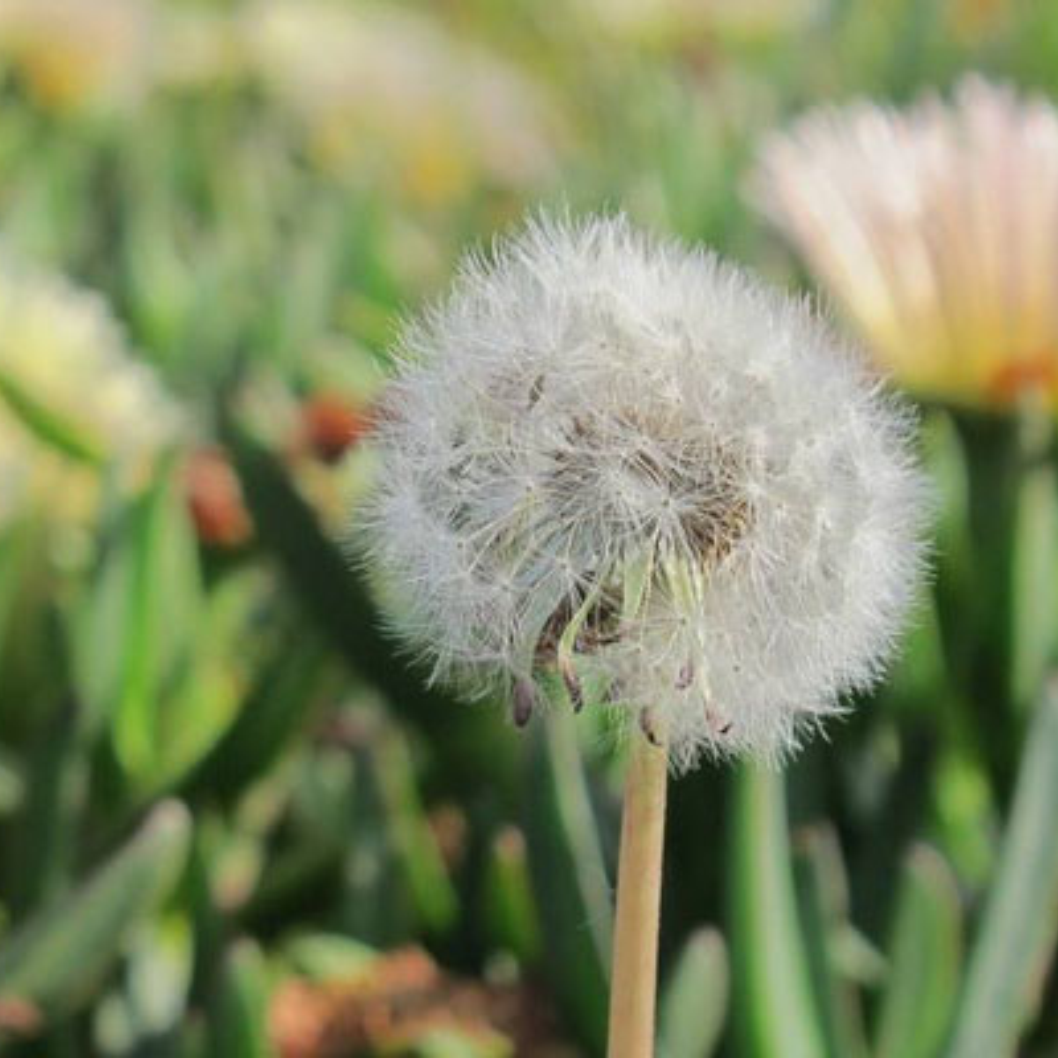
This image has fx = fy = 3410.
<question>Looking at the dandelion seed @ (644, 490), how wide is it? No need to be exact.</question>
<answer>2 in</answer>
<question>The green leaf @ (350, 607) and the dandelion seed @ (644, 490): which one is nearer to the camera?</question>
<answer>The dandelion seed</answer>
